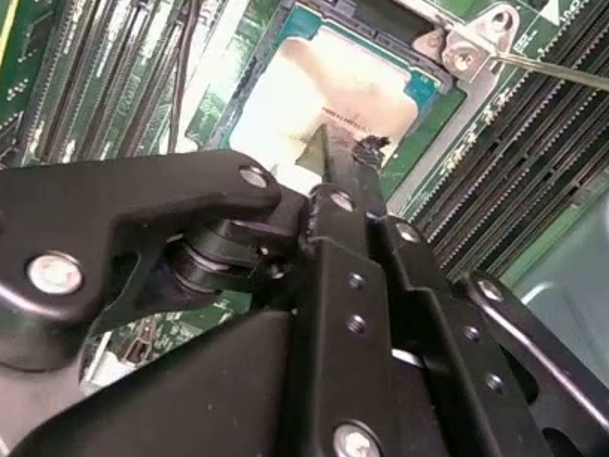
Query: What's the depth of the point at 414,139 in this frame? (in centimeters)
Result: 17.4 centimetres
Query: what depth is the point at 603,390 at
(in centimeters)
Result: 10.6 centimetres
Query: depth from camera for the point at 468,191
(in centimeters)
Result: 18.4 centimetres
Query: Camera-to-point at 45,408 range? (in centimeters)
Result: 6.4 centimetres
